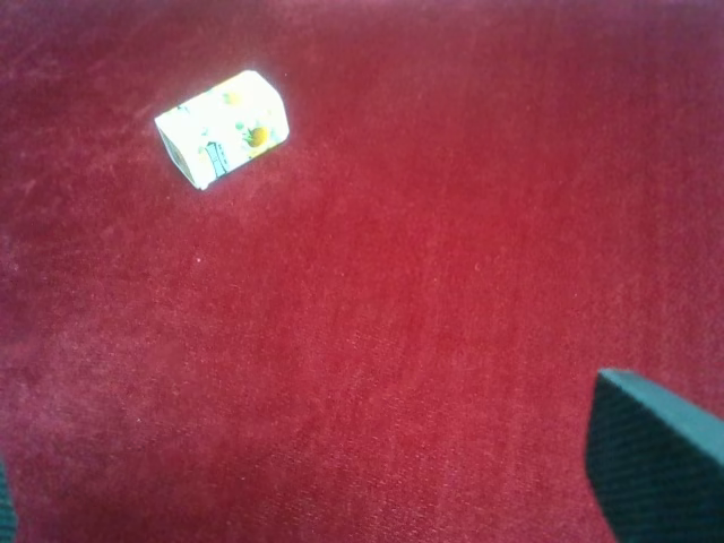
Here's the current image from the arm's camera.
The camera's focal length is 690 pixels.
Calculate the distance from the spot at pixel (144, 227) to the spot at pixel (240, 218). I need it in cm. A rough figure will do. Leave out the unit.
6
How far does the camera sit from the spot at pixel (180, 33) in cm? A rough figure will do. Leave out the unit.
58
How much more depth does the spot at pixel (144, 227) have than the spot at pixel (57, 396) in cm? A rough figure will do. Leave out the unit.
6
